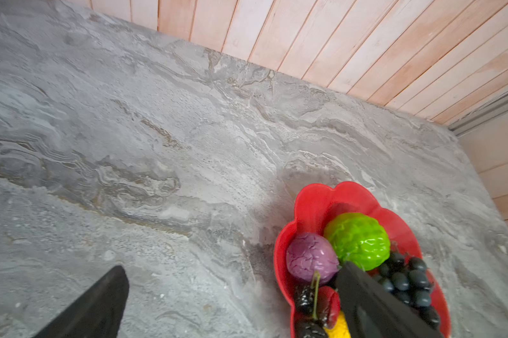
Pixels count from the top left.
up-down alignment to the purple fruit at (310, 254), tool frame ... Down: 122 mm.
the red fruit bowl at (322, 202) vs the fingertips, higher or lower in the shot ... Higher.
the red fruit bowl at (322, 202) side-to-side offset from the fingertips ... Right: 138 mm.
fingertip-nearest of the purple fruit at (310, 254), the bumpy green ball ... The purple fruit.
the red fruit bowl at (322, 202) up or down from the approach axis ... Down.
